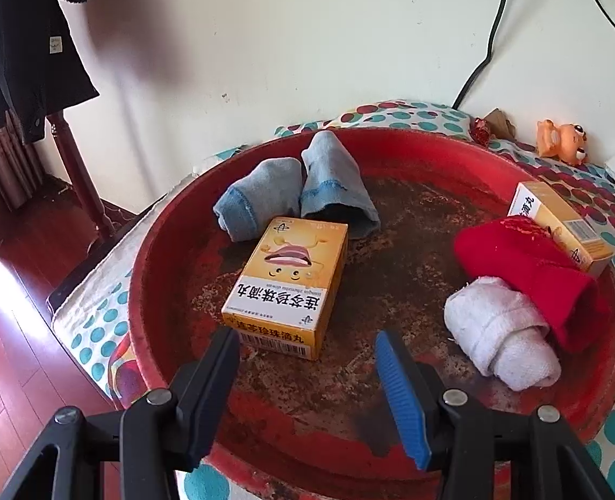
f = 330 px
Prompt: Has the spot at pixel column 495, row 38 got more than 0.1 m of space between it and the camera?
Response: Yes.

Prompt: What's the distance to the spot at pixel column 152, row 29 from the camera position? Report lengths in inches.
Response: 23.0 in.

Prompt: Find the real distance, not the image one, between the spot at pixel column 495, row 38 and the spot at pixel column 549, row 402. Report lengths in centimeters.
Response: 42.1 cm.

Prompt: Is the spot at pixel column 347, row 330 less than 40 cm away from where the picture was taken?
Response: Yes.

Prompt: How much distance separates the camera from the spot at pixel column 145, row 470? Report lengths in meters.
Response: 0.050 m.

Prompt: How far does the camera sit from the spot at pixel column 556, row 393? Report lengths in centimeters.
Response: 13.6 cm.

